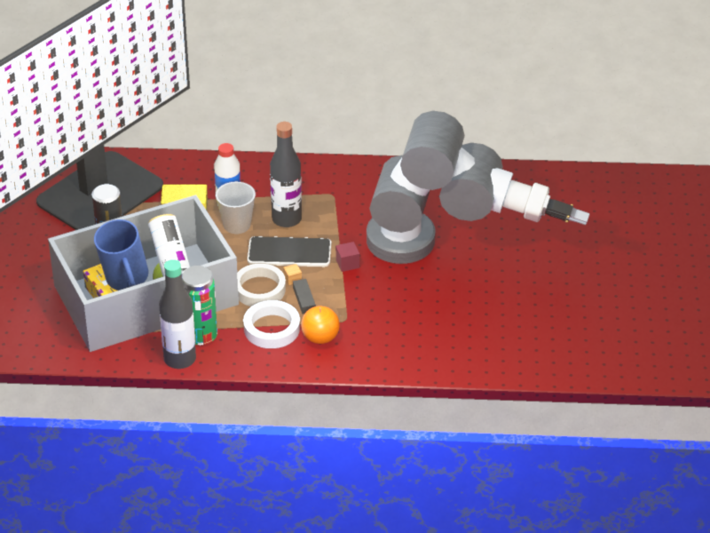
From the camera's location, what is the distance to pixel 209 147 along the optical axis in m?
5.562

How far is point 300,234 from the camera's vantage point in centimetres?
402.7

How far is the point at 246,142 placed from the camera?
557.6 centimetres

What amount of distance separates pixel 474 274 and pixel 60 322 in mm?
796

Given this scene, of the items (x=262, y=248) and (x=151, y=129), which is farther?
(x=151, y=129)

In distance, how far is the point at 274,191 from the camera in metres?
3.991

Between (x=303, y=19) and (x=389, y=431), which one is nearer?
(x=389, y=431)

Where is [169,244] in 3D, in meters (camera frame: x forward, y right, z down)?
(3.799, -0.347, -0.041)

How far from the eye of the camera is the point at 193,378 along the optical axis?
3731mm

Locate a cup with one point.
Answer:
(235,206)

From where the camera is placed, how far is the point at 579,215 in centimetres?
384.7

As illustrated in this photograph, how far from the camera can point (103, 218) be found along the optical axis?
392.4 centimetres

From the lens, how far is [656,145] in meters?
5.571

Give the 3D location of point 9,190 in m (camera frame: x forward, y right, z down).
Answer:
(3.881, -0.658, -0.144)

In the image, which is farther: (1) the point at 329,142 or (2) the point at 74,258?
(1) the point at 329,142

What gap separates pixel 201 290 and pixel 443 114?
22.51 inches

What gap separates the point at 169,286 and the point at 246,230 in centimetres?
42.8

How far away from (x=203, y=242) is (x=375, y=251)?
335 millimetres
